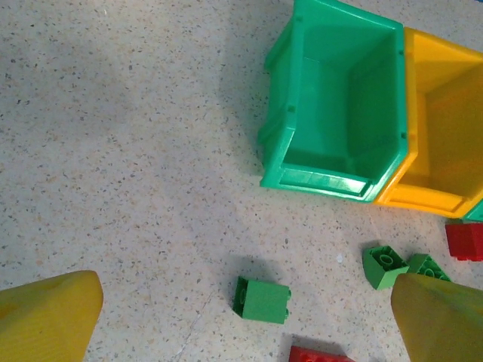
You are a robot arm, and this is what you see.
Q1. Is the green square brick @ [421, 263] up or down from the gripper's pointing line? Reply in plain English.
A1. For pointing at the green square brick @ [421, 263], the required vertical shift in the tool frame is down.

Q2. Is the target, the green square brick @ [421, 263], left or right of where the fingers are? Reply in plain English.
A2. Relative to the gripper, the green square brick @ [421, 263] is on the right.

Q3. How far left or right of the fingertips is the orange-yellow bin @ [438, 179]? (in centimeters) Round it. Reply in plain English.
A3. The arm's lateral step to align the jaws with the orange-yellow bin @ [438, 179] is 23 centimeters right.

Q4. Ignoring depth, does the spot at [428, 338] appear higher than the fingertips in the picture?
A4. No.

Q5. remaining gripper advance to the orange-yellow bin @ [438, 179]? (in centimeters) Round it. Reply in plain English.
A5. Depth-wise, along the approach, the orange-yellow bin @ [438, 179] lies in front of the fingers by 25 centimeters.

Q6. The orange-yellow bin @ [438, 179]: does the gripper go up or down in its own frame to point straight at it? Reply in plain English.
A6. In the end effector's frame, pointing straight at the orange-yellow bin @ [438, 179] requires the gripper to move down.

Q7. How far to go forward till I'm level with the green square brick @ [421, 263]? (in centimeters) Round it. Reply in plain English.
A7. For the fingertips to be even with the green square brick @ [421, 263], the arm must advance 18 centimeters.

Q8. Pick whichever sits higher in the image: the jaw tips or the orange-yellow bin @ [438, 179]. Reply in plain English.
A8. The orange-yellow bin @ [438, 179] is higher in the image.

